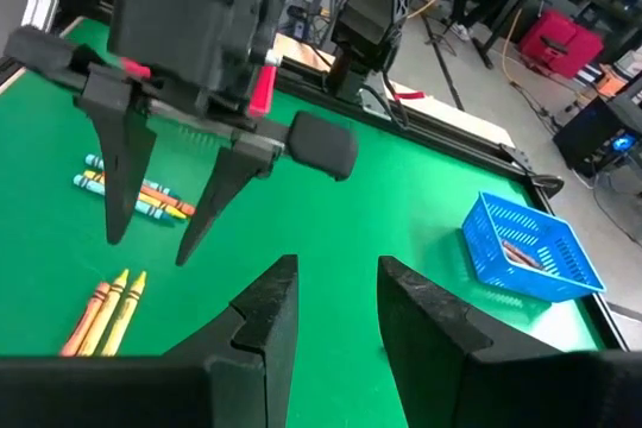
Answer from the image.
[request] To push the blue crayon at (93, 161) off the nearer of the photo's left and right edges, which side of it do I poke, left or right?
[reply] Right.
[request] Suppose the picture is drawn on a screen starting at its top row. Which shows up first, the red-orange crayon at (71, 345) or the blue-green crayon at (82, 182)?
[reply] The blue-green crayon.
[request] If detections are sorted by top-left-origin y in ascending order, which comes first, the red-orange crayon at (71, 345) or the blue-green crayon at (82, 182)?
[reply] The blue-green crayon.
